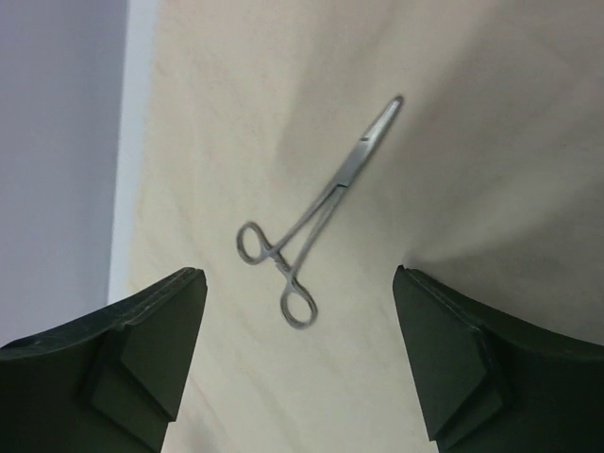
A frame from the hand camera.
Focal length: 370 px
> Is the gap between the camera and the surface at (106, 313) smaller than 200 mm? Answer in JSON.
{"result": true}
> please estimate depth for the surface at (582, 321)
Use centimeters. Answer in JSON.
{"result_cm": 11.0}
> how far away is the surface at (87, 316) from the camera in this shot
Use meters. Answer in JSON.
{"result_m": 0.091}
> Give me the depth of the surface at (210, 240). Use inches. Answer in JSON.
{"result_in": 10.2}
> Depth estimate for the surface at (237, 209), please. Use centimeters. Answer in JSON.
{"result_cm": 22.5}
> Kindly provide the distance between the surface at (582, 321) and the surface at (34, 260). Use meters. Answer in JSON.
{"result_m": 0.534}
